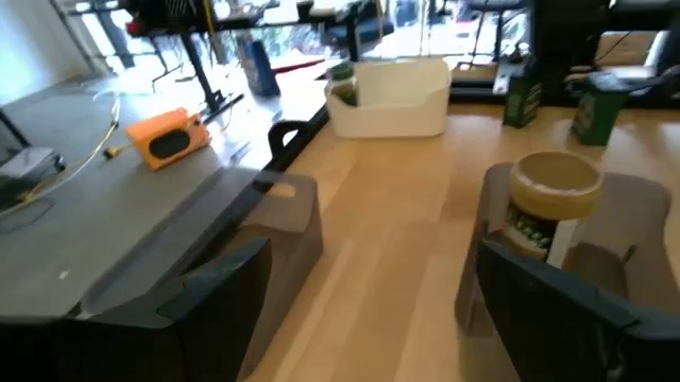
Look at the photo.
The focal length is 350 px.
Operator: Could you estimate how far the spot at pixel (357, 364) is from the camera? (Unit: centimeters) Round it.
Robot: Maybe 28 cm.
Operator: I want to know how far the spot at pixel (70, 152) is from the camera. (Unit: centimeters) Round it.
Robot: Approximately 274 cm.
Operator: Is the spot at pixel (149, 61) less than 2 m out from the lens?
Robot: Nope
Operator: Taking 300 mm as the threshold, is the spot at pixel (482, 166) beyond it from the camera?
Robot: Yep
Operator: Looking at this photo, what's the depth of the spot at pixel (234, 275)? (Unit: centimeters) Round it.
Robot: Looks like 8 cm.
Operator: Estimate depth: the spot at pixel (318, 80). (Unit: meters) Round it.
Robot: 3.04 m.
